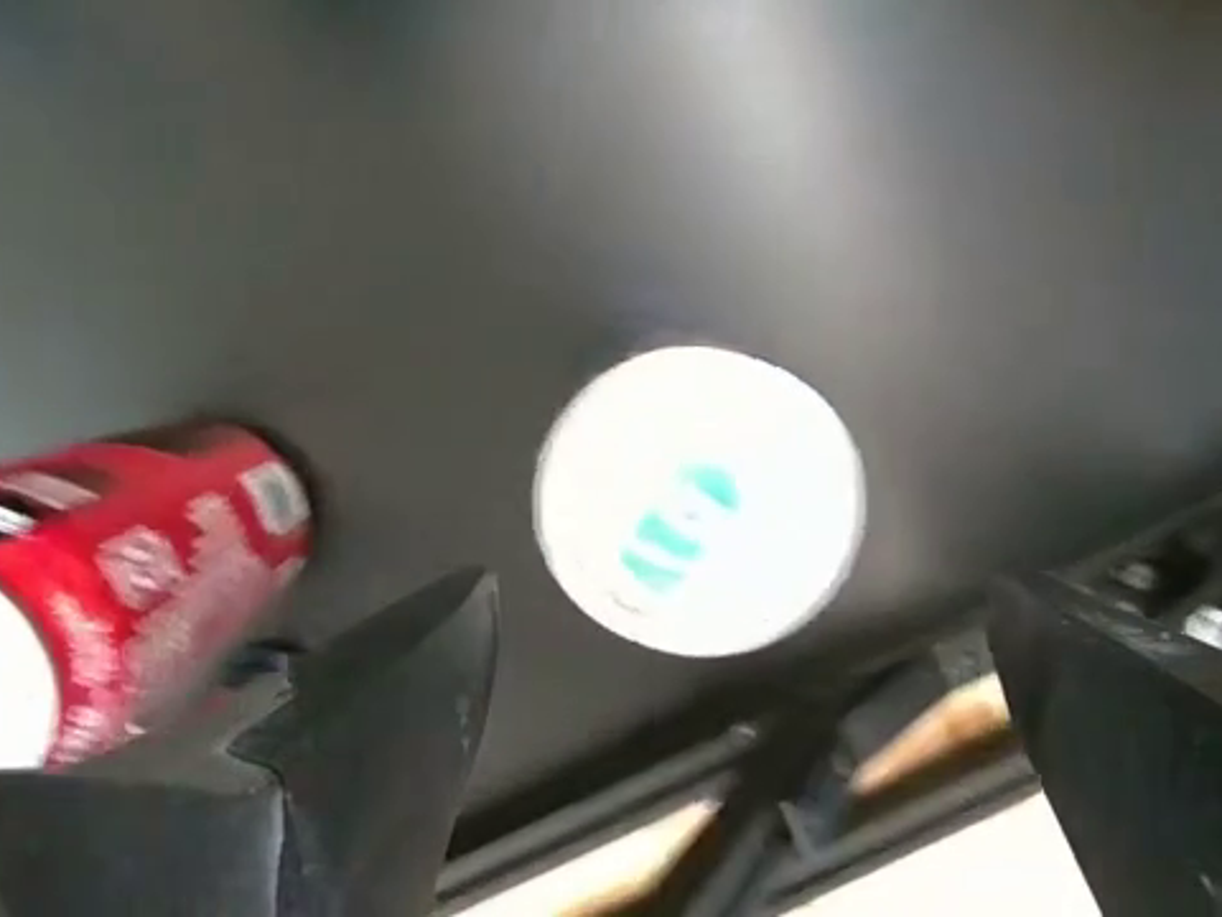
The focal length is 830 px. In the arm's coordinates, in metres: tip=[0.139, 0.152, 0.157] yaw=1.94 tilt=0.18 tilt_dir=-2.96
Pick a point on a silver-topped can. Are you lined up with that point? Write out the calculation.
Silver-topped can: pixel (701, 500)
Spot straight below the gripper: (703, 481)
Error right in the image ≈ 0.000 m
Error up in the image ≈ -0.004 m
Image right, in the arm's axes = (cos(yaw), sin(yaw)) = (cos(1.94), sin(1.94)) = (-0.361, 0.933)
Image up, in the arm's axes = (-sin(yaw), cos(yaw)) = (-0.933, -0.361)
Move = error right × image right + error up × image up = 0.000 × (-0.361, 0.933) + (-0.004) × (-0.933, -0.361) = (0.004, 0.001) m
Goal = tip + move = (0.139, 0.152) + (0.004, 0.001) = (0.143, 0.153) m
Length of the move = √(0.004² + 0.001²) = 0.004 m
Lined up (within 0.02 m)? 0.004 < 0.02, so yes
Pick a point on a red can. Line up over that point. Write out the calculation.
Red can: pixel (82, 574)
Spot straight below the gripper: (703, 481)
Error right in the image ≈ -0.126 m
Error up in the image ≈ -0.015 m
Image right, in the arm's axes = (cos(yaw), sin(yaw)) = (cos(1.94), sin(1.94)) = (-0.361, 0.933)
Image up, in the arm's axes = (-sin(yaw), cos(yaw)) = (-0.933, -0.361)
Move = error right × image right + error up × image up = -0.126 × (-0.361, 0.933) + (-0.015) × (-0.933, -0.361) = (0.059, -0.112) m
Goal = tip + move = (0.139, 0.152) + (0.059, -0.112) = (0.198, 0.040) m
Length of the move = √(0.059² + (-0.112)²) = 0.127 m
Lined up before moving (within 0.02 m)? 0.127 ≥ 0.02, so no
